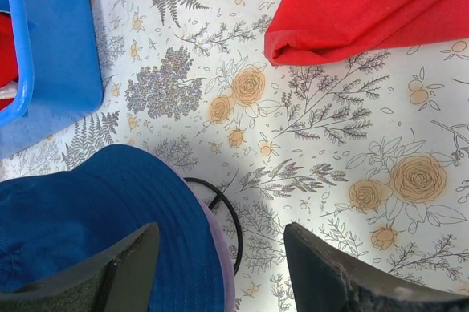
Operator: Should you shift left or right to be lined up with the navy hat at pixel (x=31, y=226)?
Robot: left
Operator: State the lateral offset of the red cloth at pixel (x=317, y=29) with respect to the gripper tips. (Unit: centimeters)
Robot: 7.8 centimeters to the right
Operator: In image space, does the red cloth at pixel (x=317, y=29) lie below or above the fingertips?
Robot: above
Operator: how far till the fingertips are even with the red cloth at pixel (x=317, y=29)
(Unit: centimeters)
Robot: 18.6 centimeters
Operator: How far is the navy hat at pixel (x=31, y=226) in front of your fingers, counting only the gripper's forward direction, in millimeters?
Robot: 23 millimeters
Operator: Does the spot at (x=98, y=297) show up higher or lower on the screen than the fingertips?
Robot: lower
